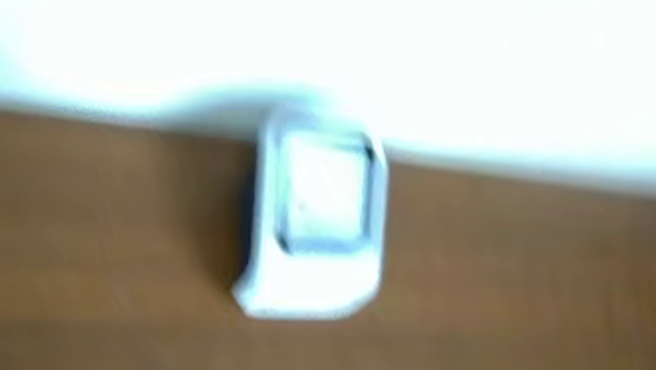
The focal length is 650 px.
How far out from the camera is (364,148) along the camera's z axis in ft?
1.51

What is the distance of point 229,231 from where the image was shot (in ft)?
1.59

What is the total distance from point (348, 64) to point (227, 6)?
103 mm

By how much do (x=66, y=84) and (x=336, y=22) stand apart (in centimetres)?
18.5

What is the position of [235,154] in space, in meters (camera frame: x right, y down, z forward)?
(-0.075, -0.024, 0.514)

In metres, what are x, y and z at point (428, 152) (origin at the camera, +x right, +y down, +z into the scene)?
(0.085, -0.027, 0.593)

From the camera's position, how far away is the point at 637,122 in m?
0.59

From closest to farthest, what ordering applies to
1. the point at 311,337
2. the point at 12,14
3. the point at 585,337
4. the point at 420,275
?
the point at 12,14, the point at 311,337, the point at 420,275, the point at 585,337

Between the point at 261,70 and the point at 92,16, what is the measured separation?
0.392 feet

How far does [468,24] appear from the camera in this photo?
1.409ft

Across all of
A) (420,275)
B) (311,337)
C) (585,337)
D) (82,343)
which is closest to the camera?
(82,343)

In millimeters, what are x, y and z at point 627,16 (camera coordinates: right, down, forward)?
(183, -103, 446)

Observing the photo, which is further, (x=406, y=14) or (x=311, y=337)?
(x=311, y=337)

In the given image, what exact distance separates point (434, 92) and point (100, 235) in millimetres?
264

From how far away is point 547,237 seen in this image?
2.101ft

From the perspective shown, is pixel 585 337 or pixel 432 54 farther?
pixel 585 337

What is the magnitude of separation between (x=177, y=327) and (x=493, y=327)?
279 mm

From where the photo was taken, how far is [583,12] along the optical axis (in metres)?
0.43

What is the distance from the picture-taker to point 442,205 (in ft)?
1.95

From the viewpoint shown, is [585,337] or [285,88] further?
[585,337]

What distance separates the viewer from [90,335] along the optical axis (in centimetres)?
40.8

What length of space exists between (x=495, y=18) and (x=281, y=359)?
26.8 cm

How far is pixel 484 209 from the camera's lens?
2.021 ft
